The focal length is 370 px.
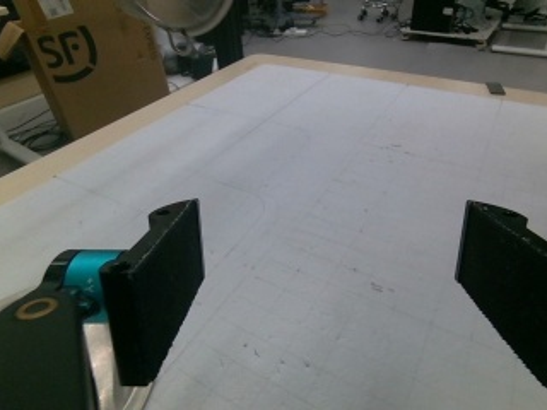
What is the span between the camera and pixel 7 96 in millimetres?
2113

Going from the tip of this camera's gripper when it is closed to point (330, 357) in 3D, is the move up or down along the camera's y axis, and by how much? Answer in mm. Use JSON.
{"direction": "down", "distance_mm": 82}

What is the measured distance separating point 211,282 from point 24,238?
6.81 inches

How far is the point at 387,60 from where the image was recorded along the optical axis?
2507 millimetres

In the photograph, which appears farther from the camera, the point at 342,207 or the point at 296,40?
the point at 296,40

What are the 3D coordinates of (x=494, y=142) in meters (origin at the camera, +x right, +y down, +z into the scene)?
(0.246, -0.069, 0.397)

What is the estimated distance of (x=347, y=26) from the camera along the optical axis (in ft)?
10.736

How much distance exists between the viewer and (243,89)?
556mm

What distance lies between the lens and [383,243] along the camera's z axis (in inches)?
11.22

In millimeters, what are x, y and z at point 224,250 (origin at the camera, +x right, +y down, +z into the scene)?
(-37, 35, 291)

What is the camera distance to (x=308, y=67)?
66.2 cm

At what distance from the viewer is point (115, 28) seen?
5.352 feet

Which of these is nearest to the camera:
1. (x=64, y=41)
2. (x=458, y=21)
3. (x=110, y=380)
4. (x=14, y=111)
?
(x=110, y=380)

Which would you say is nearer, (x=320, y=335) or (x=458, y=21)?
(x=320, y=335)

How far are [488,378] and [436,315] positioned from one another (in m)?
0.045

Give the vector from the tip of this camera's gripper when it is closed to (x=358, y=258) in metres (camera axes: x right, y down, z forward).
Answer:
(0.047, 0.033, 0.161)

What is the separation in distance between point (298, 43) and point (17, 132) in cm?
199.0

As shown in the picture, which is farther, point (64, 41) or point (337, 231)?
point (64, 41)

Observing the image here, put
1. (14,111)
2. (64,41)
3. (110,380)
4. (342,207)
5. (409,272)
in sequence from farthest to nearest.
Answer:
1. (14,111)
2. (64,41)
3. (342,207)
4. (409,272)
5. (110,380)

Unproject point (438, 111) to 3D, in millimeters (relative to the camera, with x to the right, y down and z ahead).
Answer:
(213, -120, 466)

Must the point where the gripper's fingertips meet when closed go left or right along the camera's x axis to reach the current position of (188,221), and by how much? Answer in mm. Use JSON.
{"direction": "left", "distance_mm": 38}

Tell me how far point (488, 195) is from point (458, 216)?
0.149ft

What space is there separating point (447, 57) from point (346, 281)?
9.081 ft

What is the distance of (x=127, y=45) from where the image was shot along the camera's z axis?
1.691m

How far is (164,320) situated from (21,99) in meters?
2.583

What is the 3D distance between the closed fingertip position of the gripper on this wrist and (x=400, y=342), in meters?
0.143

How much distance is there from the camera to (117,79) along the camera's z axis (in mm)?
1724
